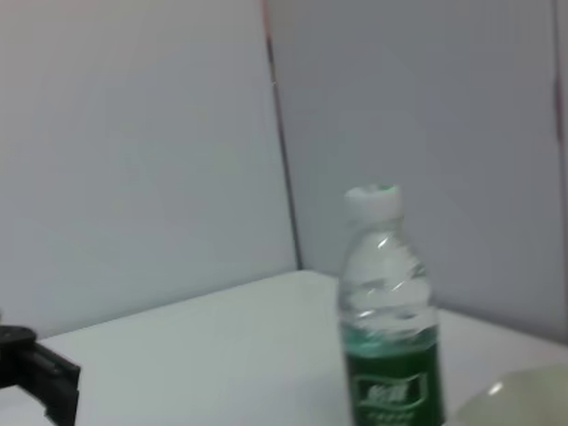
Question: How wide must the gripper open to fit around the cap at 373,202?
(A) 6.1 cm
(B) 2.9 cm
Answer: (B) 2.9 cm

